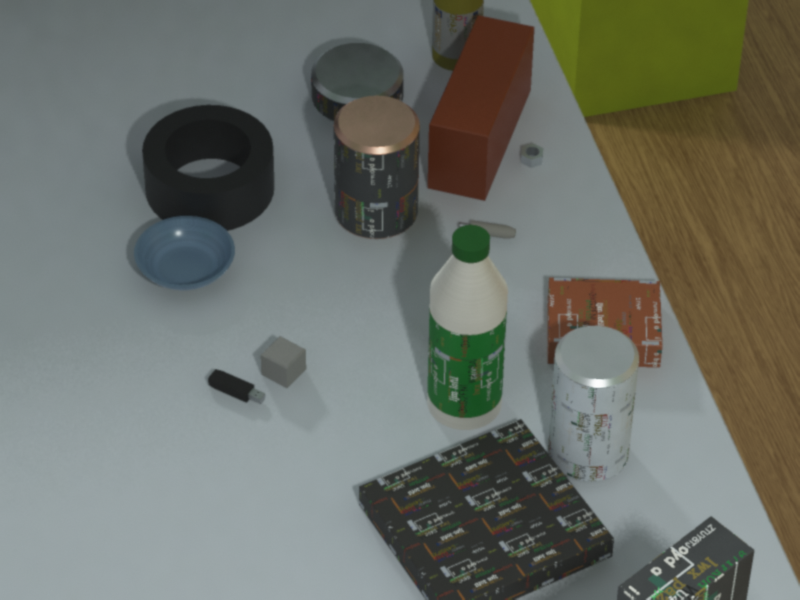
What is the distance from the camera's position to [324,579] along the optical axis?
7.050 feet

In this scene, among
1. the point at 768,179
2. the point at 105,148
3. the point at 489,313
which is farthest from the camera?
the point at 768,179

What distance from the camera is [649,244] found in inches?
139.38

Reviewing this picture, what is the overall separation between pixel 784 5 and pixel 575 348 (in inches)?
71.84

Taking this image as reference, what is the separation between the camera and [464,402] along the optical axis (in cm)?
223.4

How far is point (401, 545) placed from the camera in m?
2.142

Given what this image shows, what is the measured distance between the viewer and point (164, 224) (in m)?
2.394

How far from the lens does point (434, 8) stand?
2.535 meters

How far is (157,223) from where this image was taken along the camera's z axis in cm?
239.2

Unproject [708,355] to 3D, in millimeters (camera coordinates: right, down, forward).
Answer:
(383, 69, 3405)

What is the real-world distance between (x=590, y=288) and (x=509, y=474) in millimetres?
218

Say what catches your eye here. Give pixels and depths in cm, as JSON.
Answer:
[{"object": "box", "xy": [486, 519], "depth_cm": 216.1}]

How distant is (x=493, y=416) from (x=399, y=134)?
263 millimetres

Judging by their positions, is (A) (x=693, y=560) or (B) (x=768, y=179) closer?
(A) (x=693, y=560)

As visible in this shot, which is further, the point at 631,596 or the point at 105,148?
the point at 105,148

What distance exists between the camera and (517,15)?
2626 millimetres

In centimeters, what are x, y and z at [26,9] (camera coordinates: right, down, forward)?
(-35.7, -27.8, 262.5)

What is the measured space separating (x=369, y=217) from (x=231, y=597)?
0.409 meters
